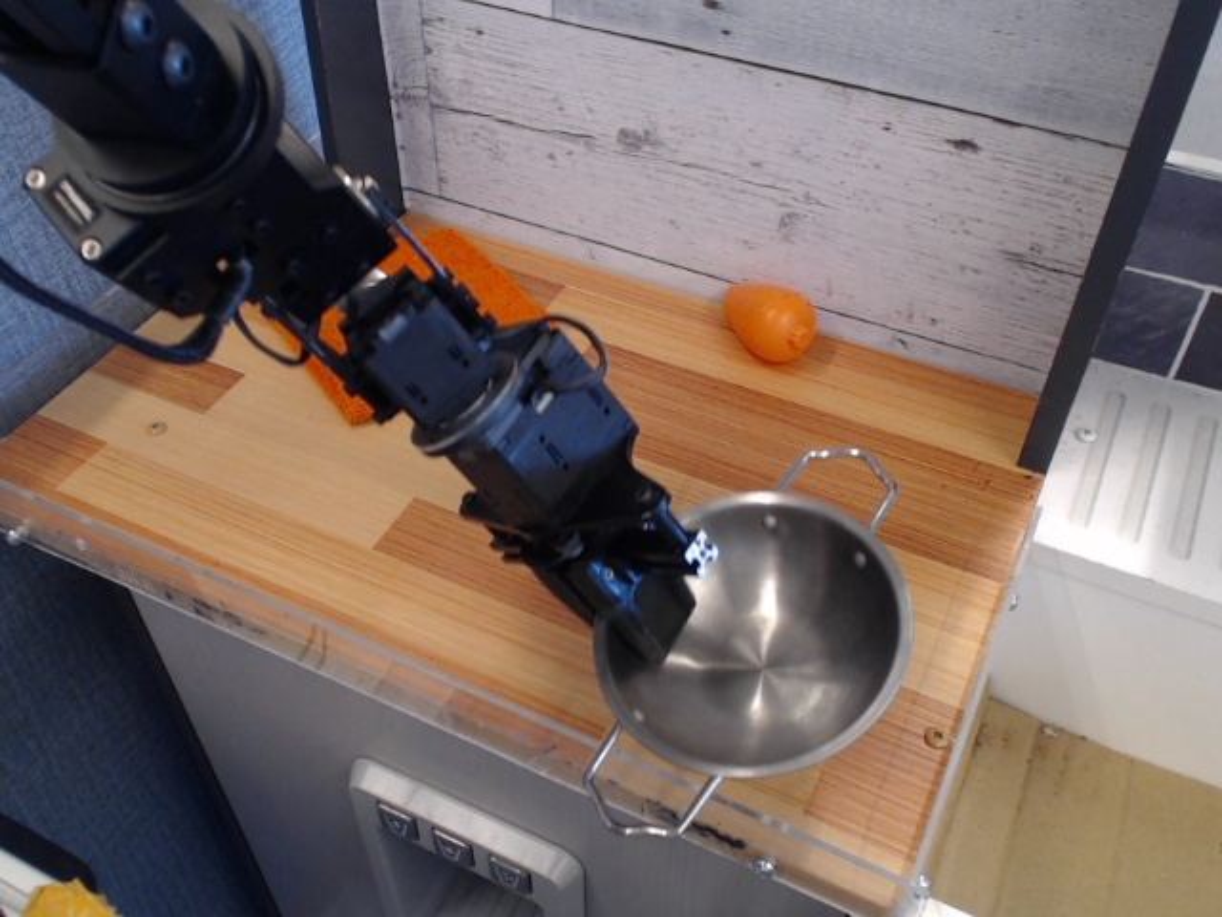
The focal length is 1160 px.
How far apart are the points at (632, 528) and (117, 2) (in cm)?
20.0
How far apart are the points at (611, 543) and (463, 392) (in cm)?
6.4
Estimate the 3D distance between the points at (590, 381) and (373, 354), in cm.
7.0
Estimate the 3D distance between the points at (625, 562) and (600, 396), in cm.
5.2
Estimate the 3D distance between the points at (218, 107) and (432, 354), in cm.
10.3
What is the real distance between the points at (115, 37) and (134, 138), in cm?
3.2
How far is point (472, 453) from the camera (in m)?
0.340
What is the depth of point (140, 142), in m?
0.236
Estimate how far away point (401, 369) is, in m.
0.323
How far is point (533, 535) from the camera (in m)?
0.356
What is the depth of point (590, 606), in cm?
38.2
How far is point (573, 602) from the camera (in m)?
0.379
